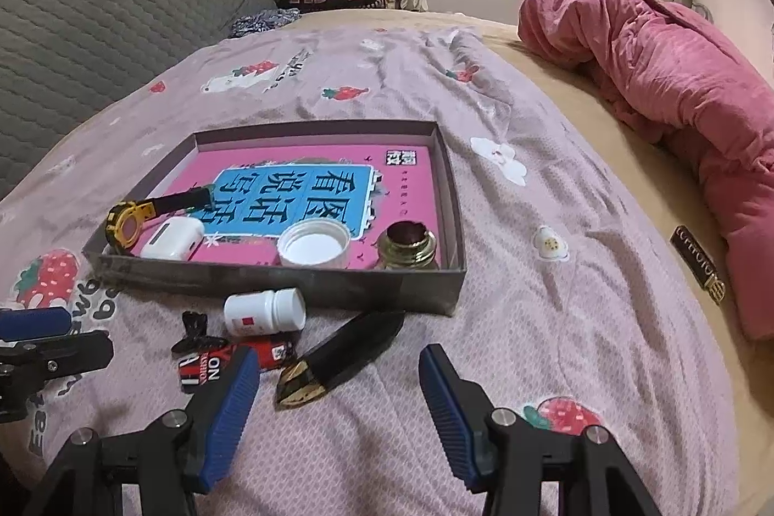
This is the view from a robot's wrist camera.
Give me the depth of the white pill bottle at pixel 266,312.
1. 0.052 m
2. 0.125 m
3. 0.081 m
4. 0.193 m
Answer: 4. 0.193 m
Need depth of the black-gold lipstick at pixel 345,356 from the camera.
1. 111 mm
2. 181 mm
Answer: 2. 181 mm
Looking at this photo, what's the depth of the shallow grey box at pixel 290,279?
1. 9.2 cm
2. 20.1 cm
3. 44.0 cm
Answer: 2. 20.1 cm
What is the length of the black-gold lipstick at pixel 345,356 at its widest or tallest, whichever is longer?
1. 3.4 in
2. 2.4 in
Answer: 1. 3.4 in
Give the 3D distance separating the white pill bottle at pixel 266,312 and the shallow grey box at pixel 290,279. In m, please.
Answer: 0.025 m
